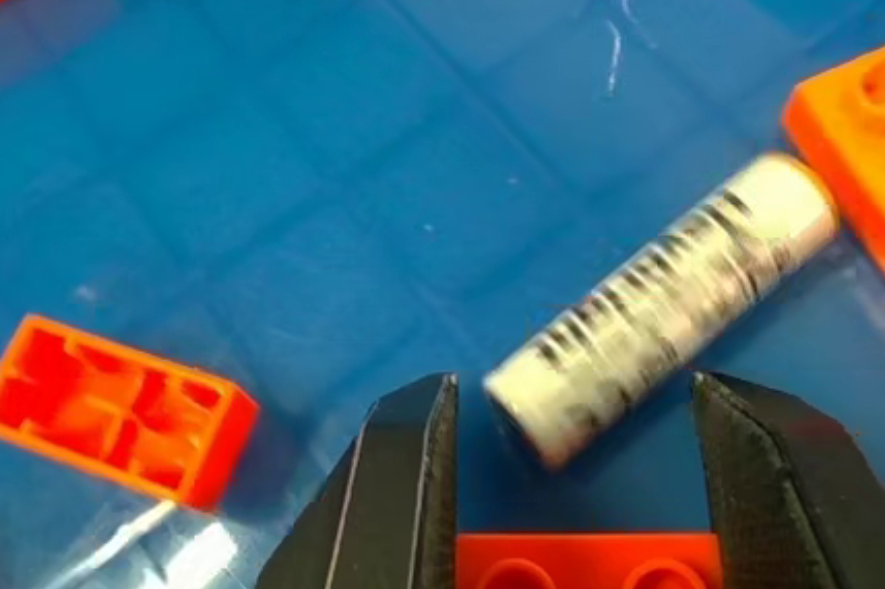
**Question:** How long is it, the small silver-grey cylindrical battery? In centimetres, please. No need to be exact.
**Answer:** 5 cm

